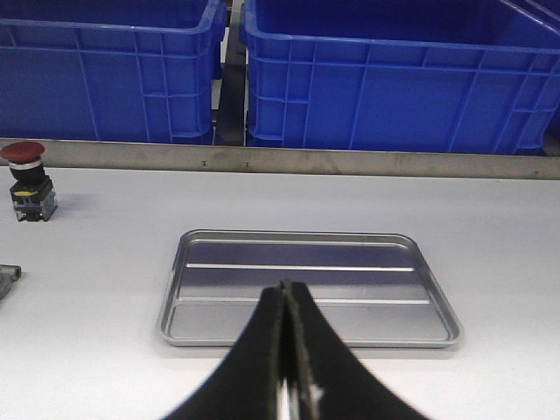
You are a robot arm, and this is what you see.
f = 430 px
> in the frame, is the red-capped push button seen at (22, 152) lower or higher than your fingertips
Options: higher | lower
higher
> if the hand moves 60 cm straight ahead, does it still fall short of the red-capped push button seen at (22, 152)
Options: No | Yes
No
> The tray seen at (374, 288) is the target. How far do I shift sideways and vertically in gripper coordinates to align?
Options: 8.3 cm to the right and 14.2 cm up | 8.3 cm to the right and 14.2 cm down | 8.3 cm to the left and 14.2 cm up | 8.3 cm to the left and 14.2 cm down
8.3 cm to the right and 14.2 cm down
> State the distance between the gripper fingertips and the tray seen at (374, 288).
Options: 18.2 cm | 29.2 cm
29.2 cm
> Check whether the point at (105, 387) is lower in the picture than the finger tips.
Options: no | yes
yes
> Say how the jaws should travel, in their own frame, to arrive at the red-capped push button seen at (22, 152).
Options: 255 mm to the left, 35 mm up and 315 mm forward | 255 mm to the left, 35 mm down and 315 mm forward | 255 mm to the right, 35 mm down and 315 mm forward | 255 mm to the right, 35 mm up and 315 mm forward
255 mm to the left, 35 mm down and 315 mm forward
